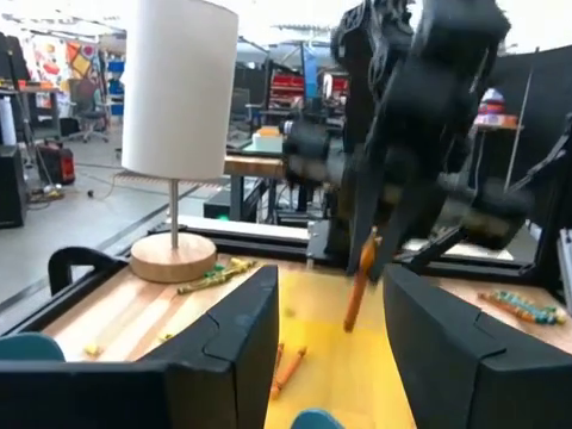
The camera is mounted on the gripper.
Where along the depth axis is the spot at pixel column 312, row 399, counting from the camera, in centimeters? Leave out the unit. 39.8
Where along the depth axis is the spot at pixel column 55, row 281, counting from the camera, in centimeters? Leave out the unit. 61.7
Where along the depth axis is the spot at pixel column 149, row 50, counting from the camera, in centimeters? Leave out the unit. 51.0
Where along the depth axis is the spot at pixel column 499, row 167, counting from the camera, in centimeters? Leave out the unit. 296.4
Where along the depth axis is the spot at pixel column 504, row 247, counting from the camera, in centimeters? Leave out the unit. 28.3
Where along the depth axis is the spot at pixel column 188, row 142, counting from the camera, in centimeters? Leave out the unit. 55.2
